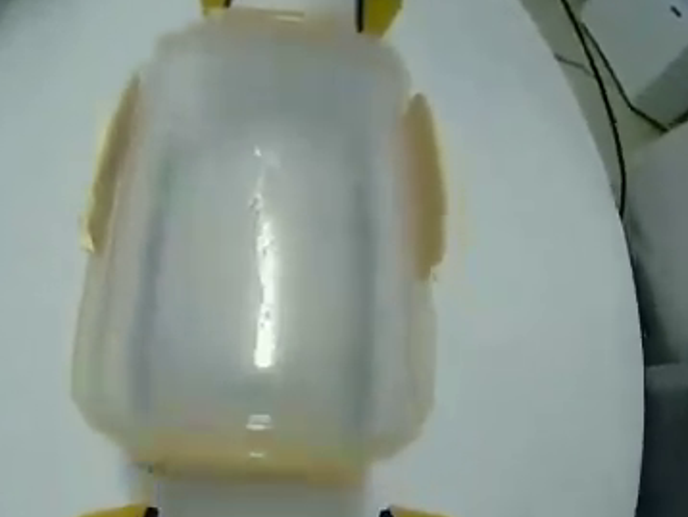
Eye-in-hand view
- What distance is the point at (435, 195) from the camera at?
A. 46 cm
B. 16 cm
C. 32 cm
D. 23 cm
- D
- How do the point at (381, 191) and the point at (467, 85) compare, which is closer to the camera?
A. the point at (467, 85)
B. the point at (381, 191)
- B
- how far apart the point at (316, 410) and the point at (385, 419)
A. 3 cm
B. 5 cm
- A
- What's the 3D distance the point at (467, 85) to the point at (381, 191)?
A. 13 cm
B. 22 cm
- A
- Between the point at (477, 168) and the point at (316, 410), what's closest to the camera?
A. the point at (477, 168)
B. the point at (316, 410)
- B
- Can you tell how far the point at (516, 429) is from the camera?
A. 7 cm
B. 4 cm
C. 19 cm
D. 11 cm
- C
